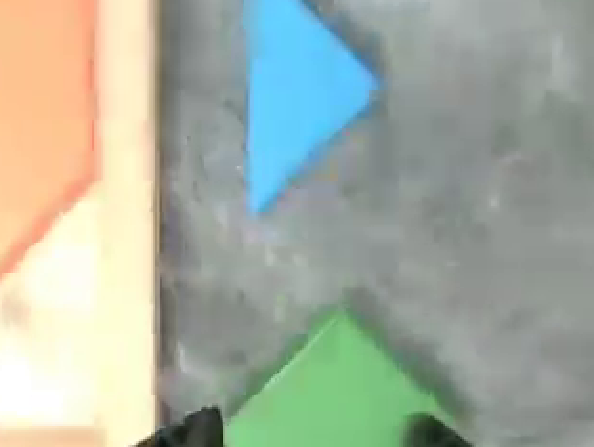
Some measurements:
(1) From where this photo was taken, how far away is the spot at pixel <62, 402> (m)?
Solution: 0.173 meters.
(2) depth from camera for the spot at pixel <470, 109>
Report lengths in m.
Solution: 0.174 meters.
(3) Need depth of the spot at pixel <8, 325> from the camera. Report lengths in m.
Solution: 0.173 meters.
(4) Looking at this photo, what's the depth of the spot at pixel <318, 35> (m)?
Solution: 0.165 meters.
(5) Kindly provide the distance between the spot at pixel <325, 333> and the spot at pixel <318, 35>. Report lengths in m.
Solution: 0.057 meters.
